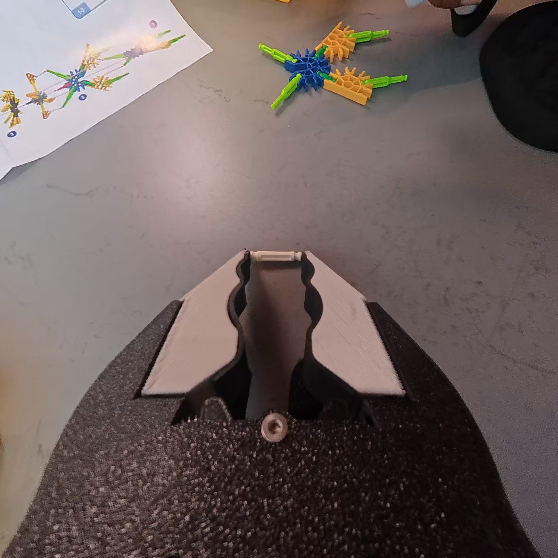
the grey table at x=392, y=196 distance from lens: 6.4 in
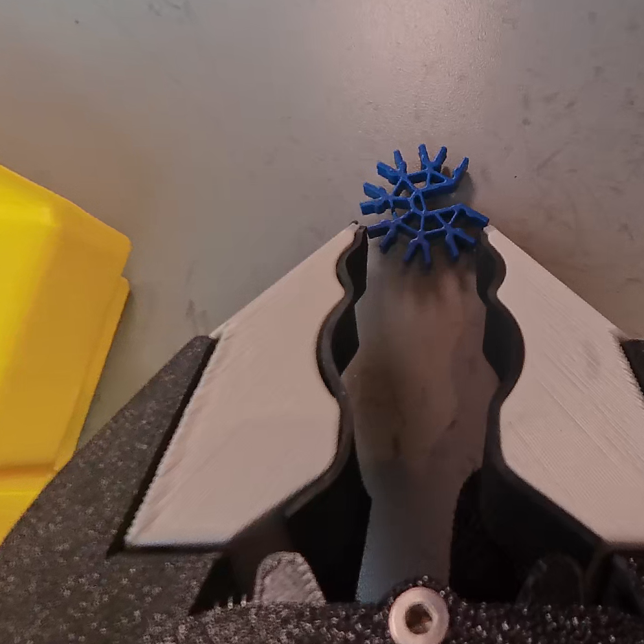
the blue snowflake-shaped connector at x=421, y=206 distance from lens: 5.9 in
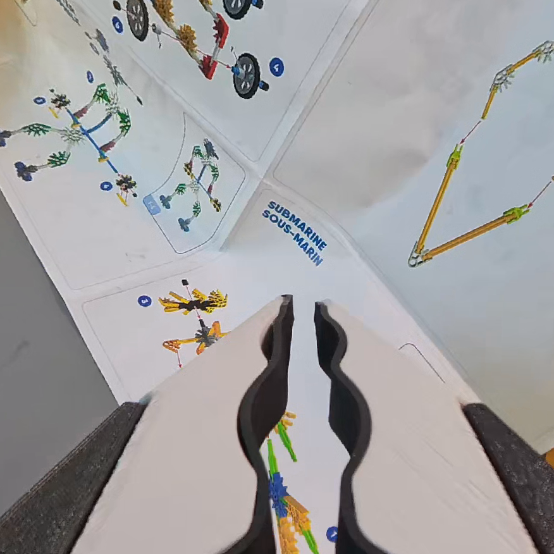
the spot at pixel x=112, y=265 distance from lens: 11.2 in
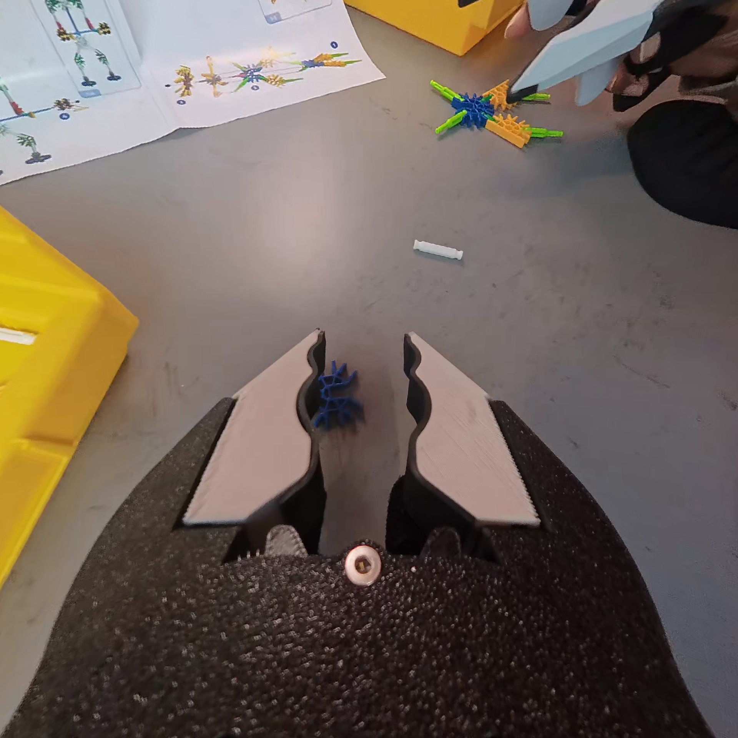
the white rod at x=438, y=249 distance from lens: 8.2 in
